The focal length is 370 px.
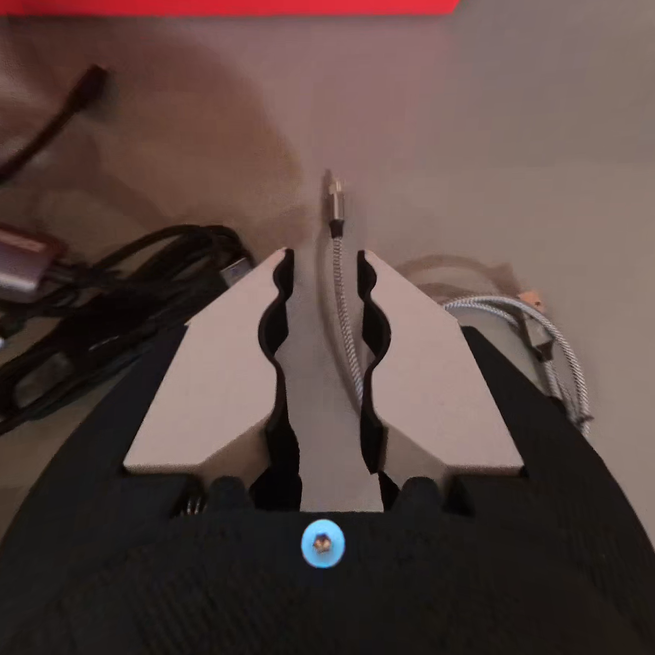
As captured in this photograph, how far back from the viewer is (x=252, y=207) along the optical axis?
0.184 m

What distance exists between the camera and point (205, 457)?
0.068m

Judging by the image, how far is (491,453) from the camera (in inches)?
2.70

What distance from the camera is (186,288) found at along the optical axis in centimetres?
15.5

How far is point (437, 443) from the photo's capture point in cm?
7.0

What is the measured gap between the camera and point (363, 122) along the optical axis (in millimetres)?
192

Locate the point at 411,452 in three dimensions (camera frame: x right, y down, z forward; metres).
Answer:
(0.015, 0.022, 0.070)

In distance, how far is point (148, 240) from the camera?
0.557 ft

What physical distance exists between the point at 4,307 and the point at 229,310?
0.122 metres

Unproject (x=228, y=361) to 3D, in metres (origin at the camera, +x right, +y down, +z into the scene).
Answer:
(-0.023, 0.007, 0.086)

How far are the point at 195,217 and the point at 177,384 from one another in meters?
0.126

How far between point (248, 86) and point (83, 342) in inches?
5.94

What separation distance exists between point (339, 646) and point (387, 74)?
0.768 feet

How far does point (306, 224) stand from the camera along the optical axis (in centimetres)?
18.6

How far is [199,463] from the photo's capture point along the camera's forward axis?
0.219ft

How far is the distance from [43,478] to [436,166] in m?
0.203

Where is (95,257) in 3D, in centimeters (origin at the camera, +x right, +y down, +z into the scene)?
(-11.2, -3.5, 17.6)

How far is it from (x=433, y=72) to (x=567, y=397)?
0.191 m
